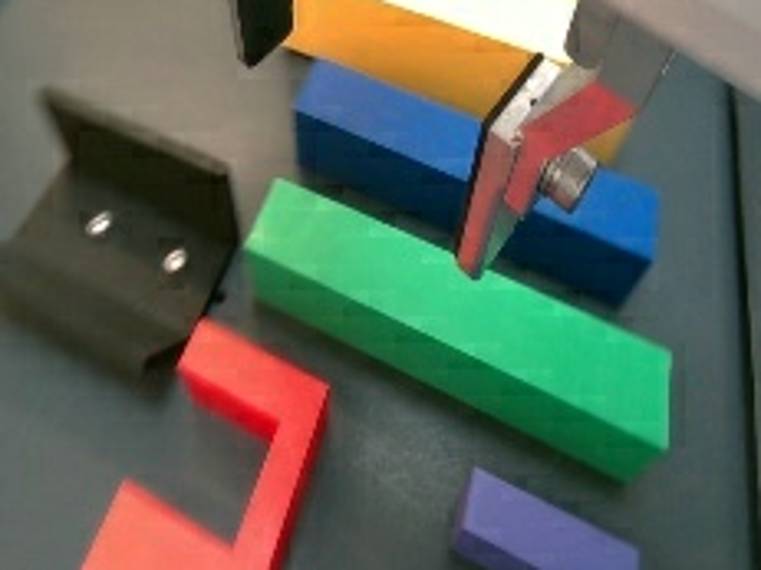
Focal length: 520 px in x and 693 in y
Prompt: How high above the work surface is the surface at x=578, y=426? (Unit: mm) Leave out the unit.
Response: 24

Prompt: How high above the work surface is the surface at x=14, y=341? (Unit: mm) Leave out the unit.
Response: 0

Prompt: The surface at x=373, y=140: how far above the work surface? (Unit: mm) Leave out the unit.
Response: 36

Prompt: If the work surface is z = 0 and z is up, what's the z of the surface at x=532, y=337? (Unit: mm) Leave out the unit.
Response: 36

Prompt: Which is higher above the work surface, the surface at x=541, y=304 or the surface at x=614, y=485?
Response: surface at x=541, y=304

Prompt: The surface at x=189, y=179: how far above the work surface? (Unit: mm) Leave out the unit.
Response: 36

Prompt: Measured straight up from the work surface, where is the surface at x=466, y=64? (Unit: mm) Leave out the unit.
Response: 33

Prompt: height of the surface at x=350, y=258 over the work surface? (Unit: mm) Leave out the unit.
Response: 36

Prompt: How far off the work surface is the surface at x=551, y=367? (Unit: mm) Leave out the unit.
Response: 36

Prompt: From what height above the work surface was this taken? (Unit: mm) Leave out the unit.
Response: 246

